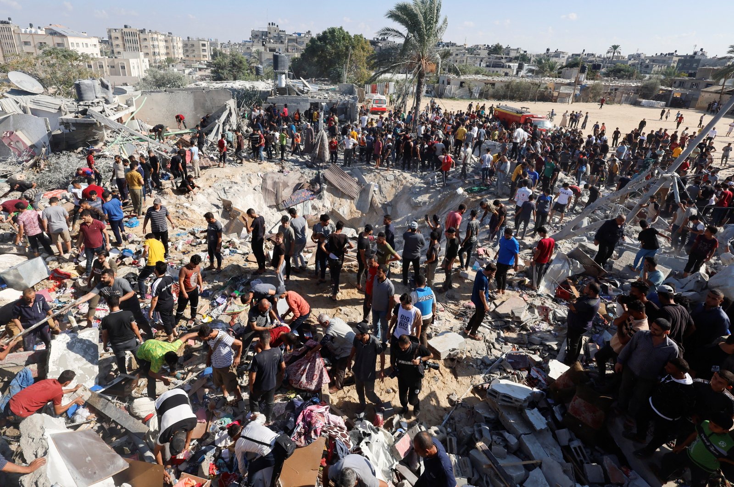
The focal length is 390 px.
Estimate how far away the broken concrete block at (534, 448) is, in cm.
446.1
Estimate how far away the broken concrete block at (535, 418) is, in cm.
469.9
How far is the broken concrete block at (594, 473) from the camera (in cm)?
420.7
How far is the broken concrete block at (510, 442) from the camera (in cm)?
457.0
